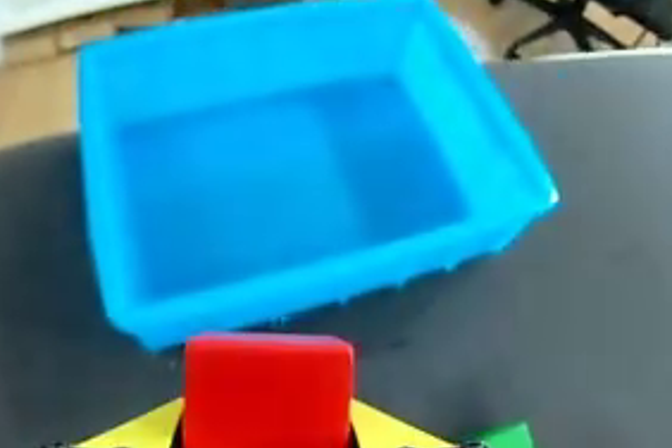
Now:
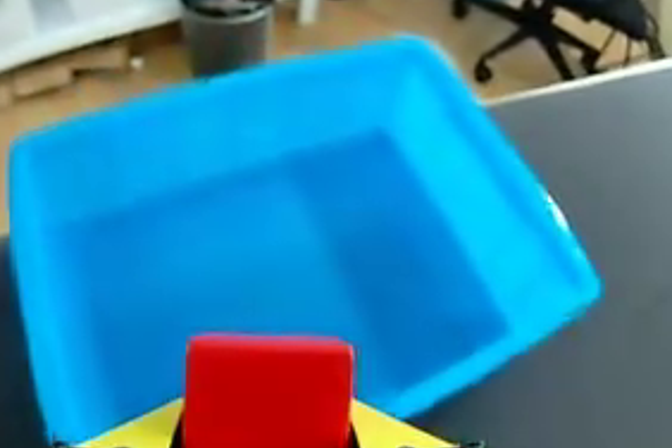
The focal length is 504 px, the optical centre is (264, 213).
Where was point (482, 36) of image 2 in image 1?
[516, 24]
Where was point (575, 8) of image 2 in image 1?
[606, 3]
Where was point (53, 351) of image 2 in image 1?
[107, 201]
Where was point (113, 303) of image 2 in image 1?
[153, 191]
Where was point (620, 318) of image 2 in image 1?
[596, 257]
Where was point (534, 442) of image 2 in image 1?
[506, 347]
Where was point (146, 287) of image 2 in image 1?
[182, 180]
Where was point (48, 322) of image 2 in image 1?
[105, 181]
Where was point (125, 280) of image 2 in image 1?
[164, 173]
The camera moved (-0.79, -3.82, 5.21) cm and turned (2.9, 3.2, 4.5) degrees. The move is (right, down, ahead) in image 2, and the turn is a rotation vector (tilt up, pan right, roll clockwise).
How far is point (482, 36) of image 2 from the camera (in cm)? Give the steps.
Match in image 1: (516, 24)
Lens distortion: too large to triangulate
Depth ≈ 150.9 cm
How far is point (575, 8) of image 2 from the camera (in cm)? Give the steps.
Match in image 1: (606, 3)
Lens distortion: too large to triangulate
Depth ≈ 105.7 cm
